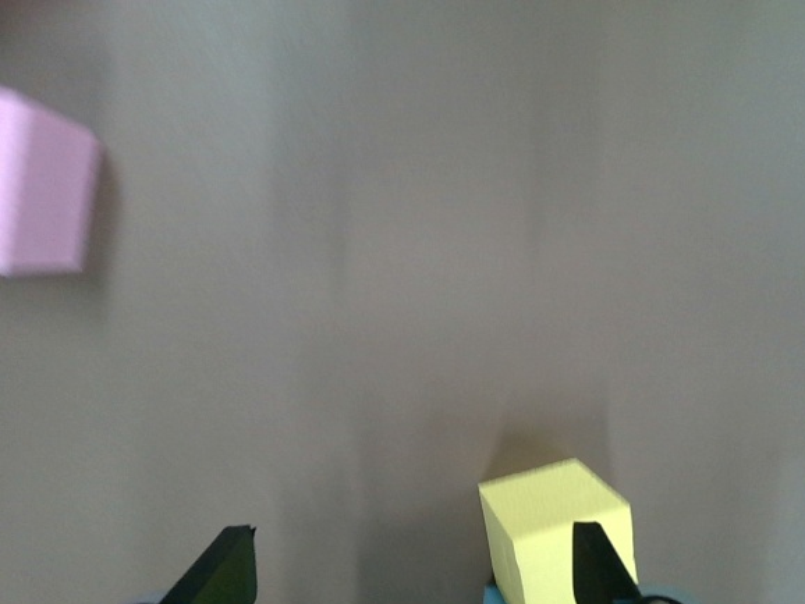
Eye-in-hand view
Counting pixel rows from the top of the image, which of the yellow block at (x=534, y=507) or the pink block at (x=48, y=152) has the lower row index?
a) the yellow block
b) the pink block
b) the pink block
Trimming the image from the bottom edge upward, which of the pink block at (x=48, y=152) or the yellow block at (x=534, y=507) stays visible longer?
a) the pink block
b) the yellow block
a) the pink block
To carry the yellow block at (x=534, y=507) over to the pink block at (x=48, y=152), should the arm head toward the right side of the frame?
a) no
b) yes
a) no
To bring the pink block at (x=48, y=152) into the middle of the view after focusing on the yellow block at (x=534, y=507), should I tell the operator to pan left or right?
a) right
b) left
b) left
